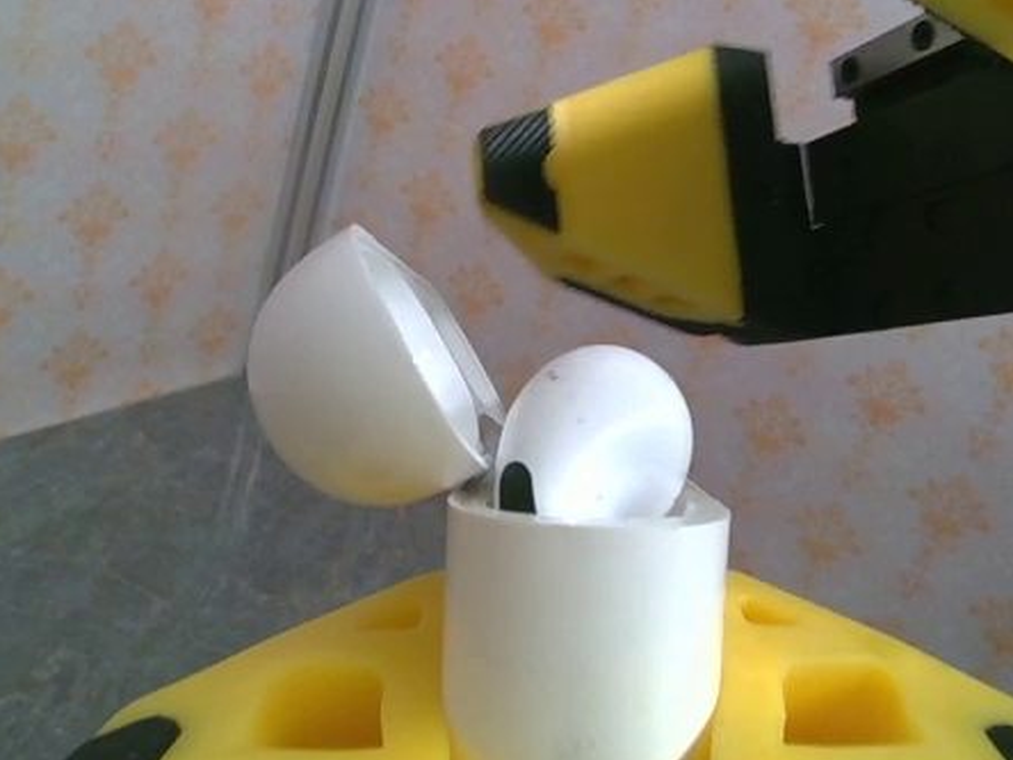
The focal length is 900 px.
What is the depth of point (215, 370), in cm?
86.7
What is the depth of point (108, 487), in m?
0.640
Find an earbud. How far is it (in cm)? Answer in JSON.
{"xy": [594, 448], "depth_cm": 6.5}
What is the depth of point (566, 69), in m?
0.742
